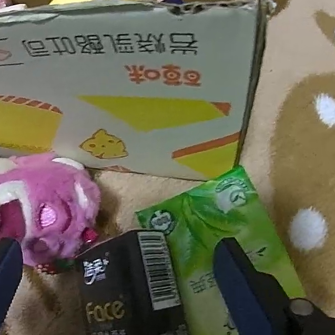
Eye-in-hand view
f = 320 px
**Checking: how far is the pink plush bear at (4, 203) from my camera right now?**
About 4.7 in.

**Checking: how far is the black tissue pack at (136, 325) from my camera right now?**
About 4.2 in.

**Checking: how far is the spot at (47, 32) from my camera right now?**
About 3.5 in.

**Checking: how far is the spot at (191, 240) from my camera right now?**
About 5.2 in.

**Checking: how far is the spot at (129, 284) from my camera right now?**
About 4.5 in.

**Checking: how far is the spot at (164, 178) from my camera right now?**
About 6.9 in.

